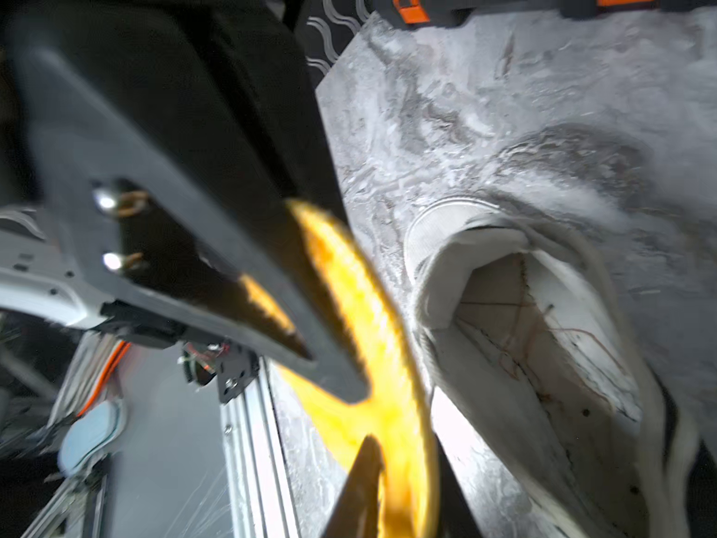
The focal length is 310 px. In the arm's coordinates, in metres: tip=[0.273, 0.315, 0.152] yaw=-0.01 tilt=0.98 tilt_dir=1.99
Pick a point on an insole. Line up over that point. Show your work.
Insole: pixel (370, 339)
Going straight down, the gripper lands at: (516, 431)
Error right in the picture ≈ 0.012 m, ignoring height (the point only appears left of the landing spot because of the viewpoint)
Error up in the picture ≈ 0.024 m
Picture right, in the arm's axes = (cos(yaw), sin(yaw)) = (cos(-0.01), sin(-0.01)) = (1.000, -0.010)
Picture up, in the arm's axes = (-sin(yaw), cos(yaw)) = (0.010, 1.000)
Move = error right × picture right + error up × picture up = 0.012 × (1.000, -0.010) + 0.024 × (0.010, 1.000) = (0.012, 0.024) m
New position = tip + move = (0.273, 0.315) + (0.012, 0.024) = (0.285, 0.339) m
Distance to move = √(0.012² + 0.024²) = 0.027 m
Lined up before moving (within 0.02 m)? 0.027 ≥ 0.02, so no
